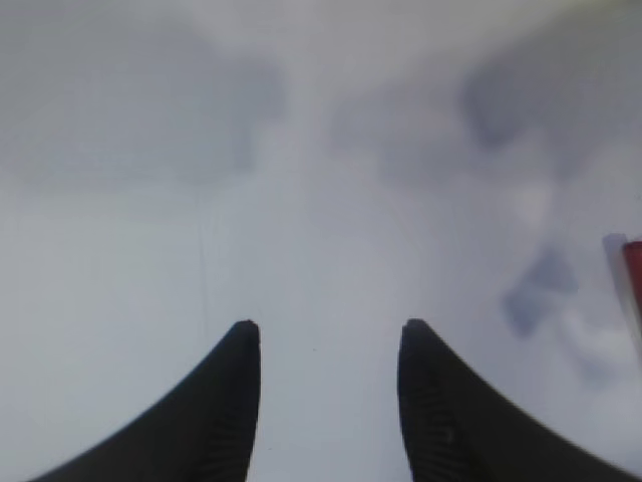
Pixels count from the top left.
Prompt: What's the depth to the spot at pixel (182, 88) (meters)? Answer in JSON.
Response: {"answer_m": 0.21}

Prompt: How far does the camera sit from the spot at pixel (564, 453) (meters)? Answer in JSON.
Response: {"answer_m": 0.07}

Prompt: need distance the spot at pixel (45, 345) to the spot at pixel (99, 255)
(in meters) Answer in JSON.
Response: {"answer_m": 0.05}

Prompt: Are the camera and the spot at pixel (99, 255) less than 0.1 m apart? Answer in JSON.
Response: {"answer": false}

Prompt: Quick one: depth of the spot at pixel (45, 345) (meters)? Answer in JSON.
Response: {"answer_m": 0.22}

Prompt: Estimate the real-world distance between the spot at pixel (263, 47) and the spot at pixel (182, 88). (in meters) Answer in JSON.
Response: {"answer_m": 0.04}

Prompt: Estimate the distance from the camera to the spot at pixel (126, 314). (in meters) Answer in JSON.
Response: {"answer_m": 0.22}

Prompt: dist the spot at pixel (126, 314) to the spot at pixel (564, 453) (meters)? Answer in JSON.
Response: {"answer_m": 0.19}

